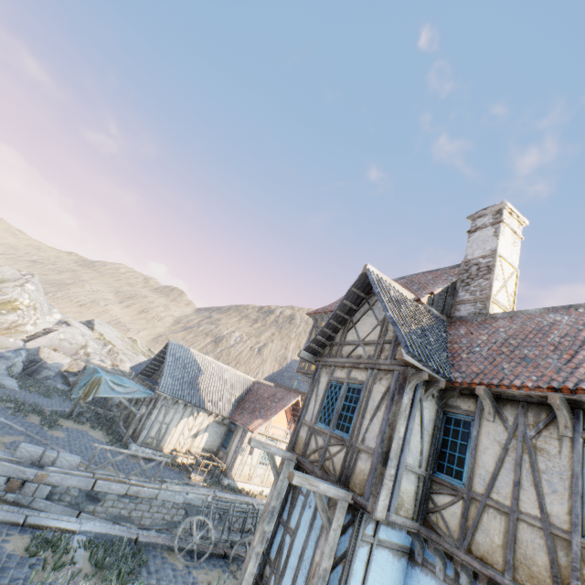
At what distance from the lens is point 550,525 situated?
174 inches

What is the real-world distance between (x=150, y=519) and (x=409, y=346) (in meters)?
14.1

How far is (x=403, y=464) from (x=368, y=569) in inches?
85.9

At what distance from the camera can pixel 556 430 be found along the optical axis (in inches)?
193

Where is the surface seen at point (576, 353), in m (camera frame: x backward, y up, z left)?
(-5.66, -1.18, -5.49)

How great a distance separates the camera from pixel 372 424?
675 cm

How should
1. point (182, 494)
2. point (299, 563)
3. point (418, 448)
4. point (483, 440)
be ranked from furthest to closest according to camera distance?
point (182, 494) > point (299, 563) > point (418, 448) > point (483, 440)

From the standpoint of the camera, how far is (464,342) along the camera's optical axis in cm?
813

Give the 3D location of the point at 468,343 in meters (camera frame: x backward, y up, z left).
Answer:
(-7.95, -1.38, -4.78)

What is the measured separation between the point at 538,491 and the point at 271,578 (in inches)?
257

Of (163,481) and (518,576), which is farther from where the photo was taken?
(163,481)

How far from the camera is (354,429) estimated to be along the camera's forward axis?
7125mm

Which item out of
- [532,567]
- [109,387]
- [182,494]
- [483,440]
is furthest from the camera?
[109,387]

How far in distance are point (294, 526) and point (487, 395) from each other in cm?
577

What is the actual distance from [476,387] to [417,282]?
7104 millimetres

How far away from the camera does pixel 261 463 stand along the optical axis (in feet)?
62.0

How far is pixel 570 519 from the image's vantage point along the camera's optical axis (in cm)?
427

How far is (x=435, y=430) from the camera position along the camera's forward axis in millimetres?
6566

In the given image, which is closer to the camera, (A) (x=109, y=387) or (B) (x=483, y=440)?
(B) (x=483, y=440)

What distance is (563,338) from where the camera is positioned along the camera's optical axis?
630 centimetres

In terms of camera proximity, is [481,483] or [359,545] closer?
[481,483]

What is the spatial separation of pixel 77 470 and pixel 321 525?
1030cm

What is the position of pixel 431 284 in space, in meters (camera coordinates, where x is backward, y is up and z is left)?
(-11.12, 0.30, -5.30)
